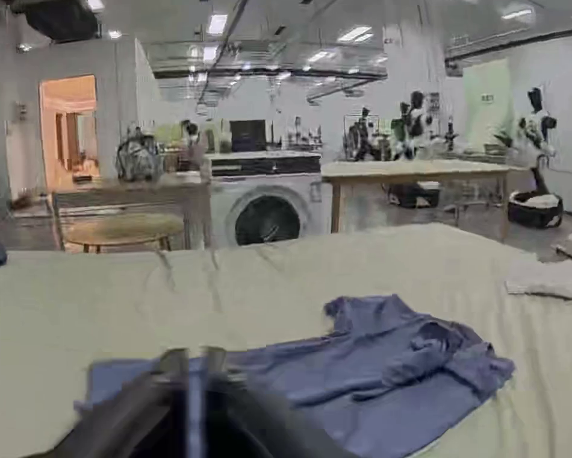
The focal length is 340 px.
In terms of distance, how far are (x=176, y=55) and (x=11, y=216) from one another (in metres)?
5.99

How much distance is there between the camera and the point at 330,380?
0.53 m

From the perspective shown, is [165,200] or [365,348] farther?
[165,200]

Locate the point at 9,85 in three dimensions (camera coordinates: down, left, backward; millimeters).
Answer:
(-2580, 4803, -4316)

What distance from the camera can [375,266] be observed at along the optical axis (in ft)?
3.29

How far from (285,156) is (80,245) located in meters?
1.21

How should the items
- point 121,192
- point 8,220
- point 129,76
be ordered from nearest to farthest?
1. point 121,192
2. point 8,220
3. point 129,76

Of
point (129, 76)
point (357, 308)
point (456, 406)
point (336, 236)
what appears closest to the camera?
point (456, 406)

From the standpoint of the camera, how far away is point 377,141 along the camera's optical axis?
23.097ft

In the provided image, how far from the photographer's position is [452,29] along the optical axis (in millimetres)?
6335

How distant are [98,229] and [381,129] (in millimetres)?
6395

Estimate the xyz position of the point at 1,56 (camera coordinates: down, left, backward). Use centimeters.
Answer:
(-305.4, 480.7, -398.6)

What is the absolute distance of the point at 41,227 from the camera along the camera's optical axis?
3579mm

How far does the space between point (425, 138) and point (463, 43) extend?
4071 millimetres

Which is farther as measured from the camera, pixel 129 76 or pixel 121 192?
pixel 129 76

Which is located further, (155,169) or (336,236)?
(155,169)

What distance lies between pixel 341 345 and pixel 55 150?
6.97 metres

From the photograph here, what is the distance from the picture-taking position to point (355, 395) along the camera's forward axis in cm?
48.9

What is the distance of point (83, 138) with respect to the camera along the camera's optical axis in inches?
227.41

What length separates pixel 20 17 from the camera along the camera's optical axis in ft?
13.75

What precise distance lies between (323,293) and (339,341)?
22.5 centimetres

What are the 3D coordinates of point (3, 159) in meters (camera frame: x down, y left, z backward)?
(-1.156, 4.787, -4.389)

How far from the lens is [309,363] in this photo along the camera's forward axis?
566 mm
